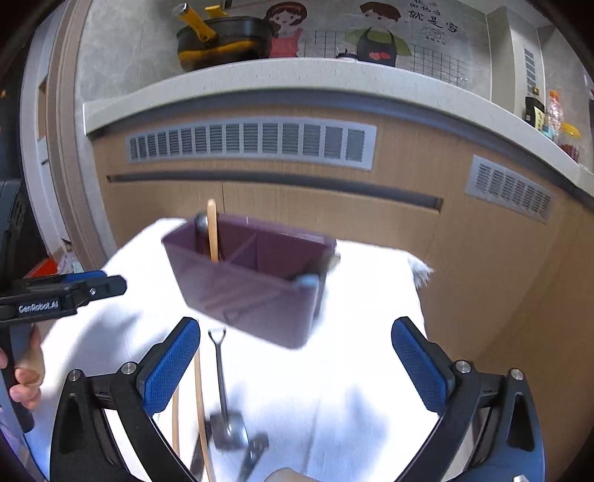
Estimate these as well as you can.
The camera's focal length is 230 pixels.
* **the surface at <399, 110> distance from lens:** 11.2 inches
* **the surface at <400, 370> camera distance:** 8.2 inches
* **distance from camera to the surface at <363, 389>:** 7.7 inches
